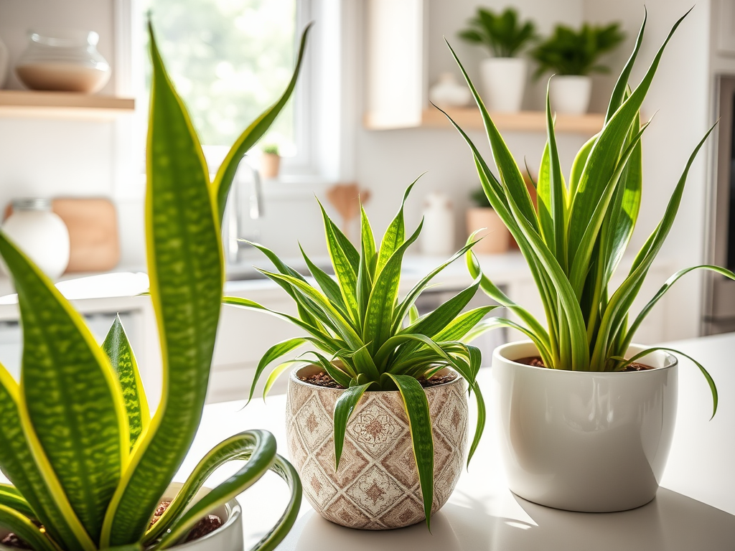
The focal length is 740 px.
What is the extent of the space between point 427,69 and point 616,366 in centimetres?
239

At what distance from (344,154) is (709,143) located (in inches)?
59.1

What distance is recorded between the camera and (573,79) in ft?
10.7

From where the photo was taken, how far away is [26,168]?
8.46 feet

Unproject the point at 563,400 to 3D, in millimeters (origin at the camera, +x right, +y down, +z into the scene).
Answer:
(169, 108, 640)

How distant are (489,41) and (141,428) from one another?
2.98 meters

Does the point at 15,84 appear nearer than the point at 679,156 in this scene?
Yes

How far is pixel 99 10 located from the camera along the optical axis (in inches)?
103

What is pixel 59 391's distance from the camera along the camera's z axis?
14.5 inches

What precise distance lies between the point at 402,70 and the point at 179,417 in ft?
8.75

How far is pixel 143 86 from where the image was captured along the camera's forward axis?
9.52ft

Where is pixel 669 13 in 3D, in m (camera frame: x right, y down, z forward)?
(1.29, -1.12, 3.17)

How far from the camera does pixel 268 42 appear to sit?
3094 mm

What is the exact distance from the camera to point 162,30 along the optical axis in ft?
9.48

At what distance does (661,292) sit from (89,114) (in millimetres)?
2142

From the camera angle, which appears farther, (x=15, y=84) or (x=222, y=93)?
(x=222, y=93)

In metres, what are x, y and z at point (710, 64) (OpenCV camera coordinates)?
(1.41, -0.87, 3.05)

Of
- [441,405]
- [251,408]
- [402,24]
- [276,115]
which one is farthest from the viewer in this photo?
[402,24]

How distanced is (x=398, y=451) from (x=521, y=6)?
323 cm

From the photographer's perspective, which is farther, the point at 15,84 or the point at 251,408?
the point at 15,84

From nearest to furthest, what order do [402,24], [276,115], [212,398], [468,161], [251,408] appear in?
[276,115] < [251,408] < [212,398] < [402,24] < [468,161]

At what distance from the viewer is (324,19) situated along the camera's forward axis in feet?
10.1

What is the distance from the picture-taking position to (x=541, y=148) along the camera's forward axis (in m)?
3.66
